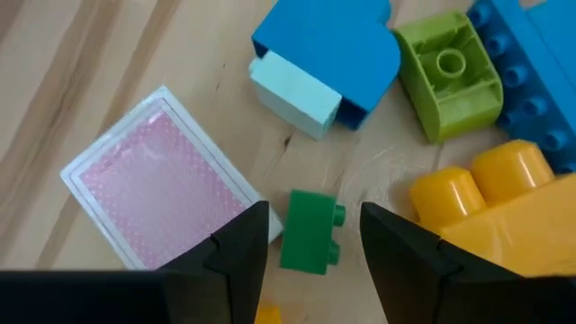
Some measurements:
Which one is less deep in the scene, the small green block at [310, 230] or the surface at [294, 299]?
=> The small green block at [310, 230].
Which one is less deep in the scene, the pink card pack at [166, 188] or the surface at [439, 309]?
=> The surface at [439, 309].
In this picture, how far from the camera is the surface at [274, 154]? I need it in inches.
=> 6.0 in.
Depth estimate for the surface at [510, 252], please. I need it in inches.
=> 4.4 in.
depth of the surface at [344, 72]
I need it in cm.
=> 12.4 cm.
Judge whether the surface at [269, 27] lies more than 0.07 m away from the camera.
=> Yes.
